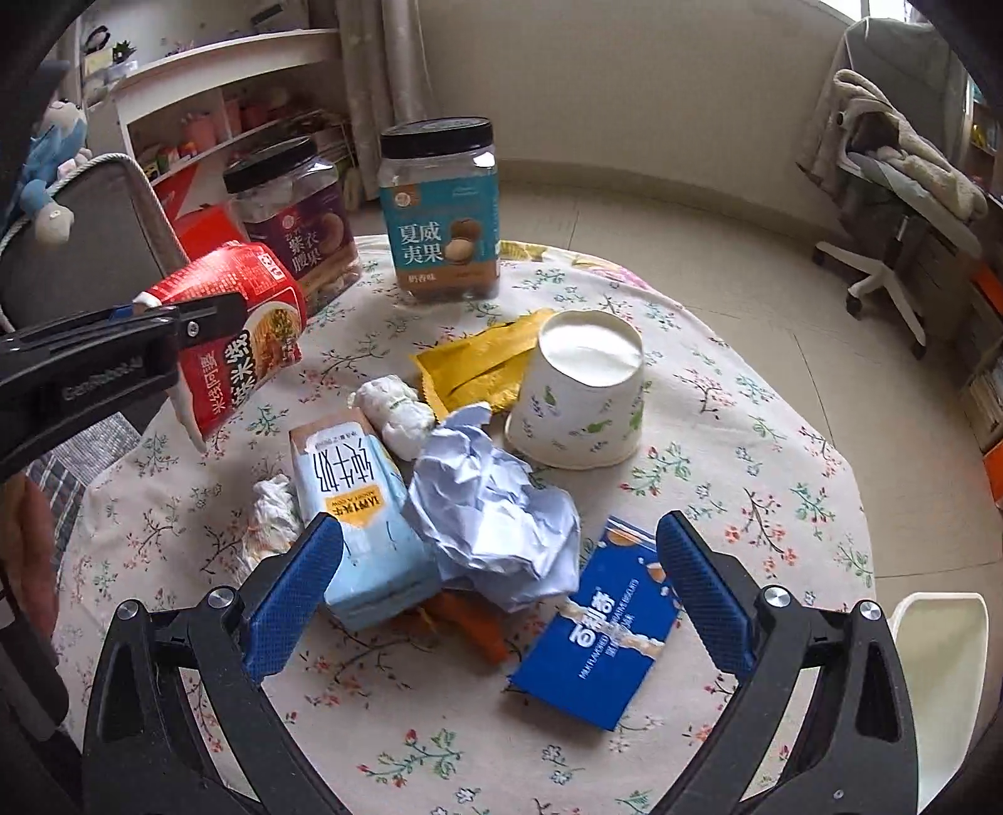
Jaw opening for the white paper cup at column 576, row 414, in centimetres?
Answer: A gripper closing on the white paper cup at column 576, row 414 needs an opening of about 7 cm.
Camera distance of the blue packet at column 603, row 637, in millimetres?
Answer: The depth of the blue packet at column 603, row 637 is 148 mm.
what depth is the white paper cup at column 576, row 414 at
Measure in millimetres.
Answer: In this image, the depth of the white paper cup at column 576, row 414 is roughly 186 mm.
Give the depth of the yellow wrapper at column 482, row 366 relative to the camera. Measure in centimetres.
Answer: The yellow wrapper at column 482, row 366 sits 25 cm from the camera.
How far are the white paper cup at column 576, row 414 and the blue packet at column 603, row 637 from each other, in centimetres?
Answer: distance from the white paper cup at column 576, row 414 to the blue packet at column 603, row 637 is roughly 11 cm
